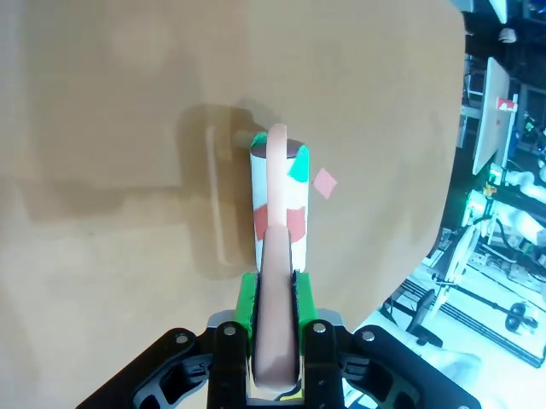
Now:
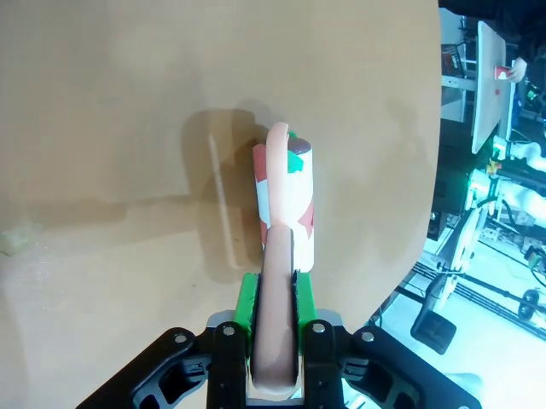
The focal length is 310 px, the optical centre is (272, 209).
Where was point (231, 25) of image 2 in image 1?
[373, 47]
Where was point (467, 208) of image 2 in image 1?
[463, 224]
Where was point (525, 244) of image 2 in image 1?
[512, 270]
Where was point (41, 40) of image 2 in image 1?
[300, 21]
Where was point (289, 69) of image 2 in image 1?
[391, 80]
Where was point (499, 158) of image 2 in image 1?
[495, 182]
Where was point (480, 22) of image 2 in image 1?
[490, 58]
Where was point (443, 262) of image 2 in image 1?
[437, 274]
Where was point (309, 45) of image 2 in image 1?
[400, 67]
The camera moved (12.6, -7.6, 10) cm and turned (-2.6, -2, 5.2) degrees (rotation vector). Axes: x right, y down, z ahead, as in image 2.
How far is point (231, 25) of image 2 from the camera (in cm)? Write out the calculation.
Same point in image 1: (373, 47)
Lens distortion: too large to triangulate
Estimated depth ≈ 17.4 cm
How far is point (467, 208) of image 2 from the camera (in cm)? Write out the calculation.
Same point in image 1: (463, 224)
Lens distortion: too large to triangulate
Estimated depth ≈ 135.4 cm
